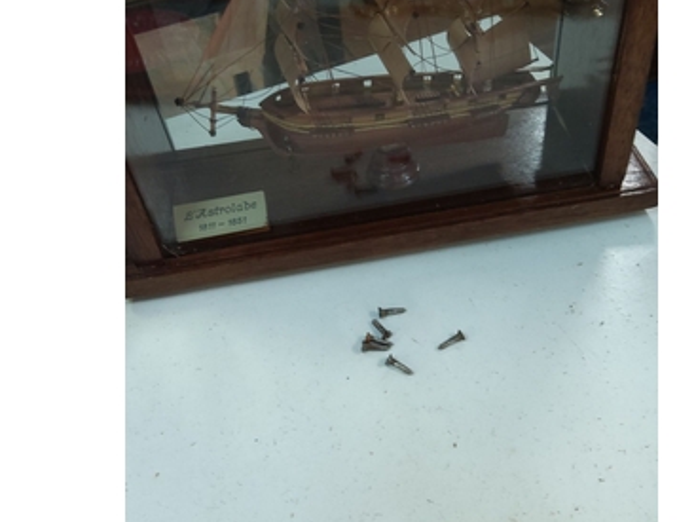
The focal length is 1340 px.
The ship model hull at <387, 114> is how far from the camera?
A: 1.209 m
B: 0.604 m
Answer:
B
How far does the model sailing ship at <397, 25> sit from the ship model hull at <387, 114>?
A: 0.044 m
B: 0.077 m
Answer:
A
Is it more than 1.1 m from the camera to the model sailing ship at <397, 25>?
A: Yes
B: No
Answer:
B
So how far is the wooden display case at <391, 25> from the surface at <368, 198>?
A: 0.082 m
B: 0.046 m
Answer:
A
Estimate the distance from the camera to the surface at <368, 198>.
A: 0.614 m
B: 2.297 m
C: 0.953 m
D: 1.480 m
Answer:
A
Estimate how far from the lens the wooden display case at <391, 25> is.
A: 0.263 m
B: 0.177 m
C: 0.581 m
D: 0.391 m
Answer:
C
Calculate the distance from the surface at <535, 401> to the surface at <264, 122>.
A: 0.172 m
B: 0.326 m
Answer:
A
